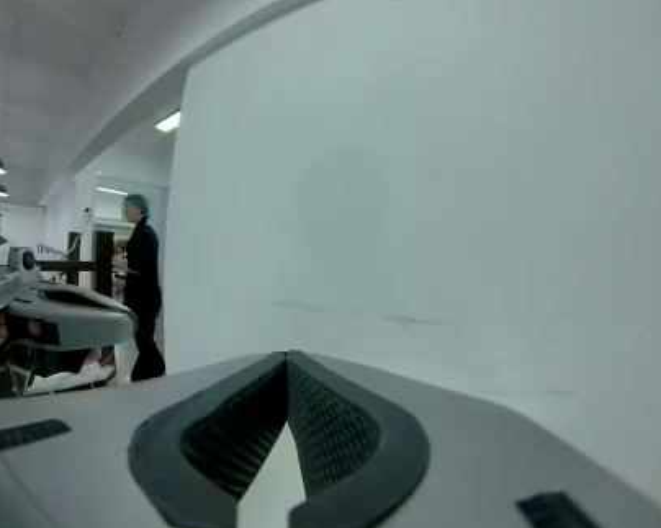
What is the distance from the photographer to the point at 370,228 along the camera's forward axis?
0.603 metres

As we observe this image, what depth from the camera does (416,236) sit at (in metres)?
0.561

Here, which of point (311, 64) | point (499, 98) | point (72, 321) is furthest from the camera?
point (311, 64)

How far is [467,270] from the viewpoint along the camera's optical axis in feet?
1.707

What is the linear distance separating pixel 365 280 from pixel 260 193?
16.47 inches

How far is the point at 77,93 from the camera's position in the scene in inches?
80.97

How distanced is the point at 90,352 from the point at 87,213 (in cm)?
229.6

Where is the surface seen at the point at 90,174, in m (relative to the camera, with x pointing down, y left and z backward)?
(-1.386, 3.898, -2.707)

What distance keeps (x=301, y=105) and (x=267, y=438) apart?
0.804 metres

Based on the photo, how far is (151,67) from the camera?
0.996 m

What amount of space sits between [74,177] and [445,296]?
480.5 cm

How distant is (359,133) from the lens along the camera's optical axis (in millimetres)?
601

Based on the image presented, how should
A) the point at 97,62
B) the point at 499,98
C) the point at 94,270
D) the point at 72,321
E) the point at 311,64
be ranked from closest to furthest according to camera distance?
the point at 72,321 < the point at 499,98 < the point at 311,64 < the point at 94,270 < the point at 97,62

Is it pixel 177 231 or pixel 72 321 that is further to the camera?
pixel 177 231

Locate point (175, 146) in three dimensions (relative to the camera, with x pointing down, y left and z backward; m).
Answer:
(-0.552, 0.724, -0.934)

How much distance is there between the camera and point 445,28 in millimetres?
481

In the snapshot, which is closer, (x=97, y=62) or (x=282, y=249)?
(x=282, y=249)

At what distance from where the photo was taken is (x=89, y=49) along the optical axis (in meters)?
1.482

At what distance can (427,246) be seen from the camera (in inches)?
21.71

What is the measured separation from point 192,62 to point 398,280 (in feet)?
4.568

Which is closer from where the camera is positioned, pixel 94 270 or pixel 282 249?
pixel 282 249

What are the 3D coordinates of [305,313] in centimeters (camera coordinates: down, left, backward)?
(13.7, 6.8, -68.1)

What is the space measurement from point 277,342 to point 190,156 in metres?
0.843
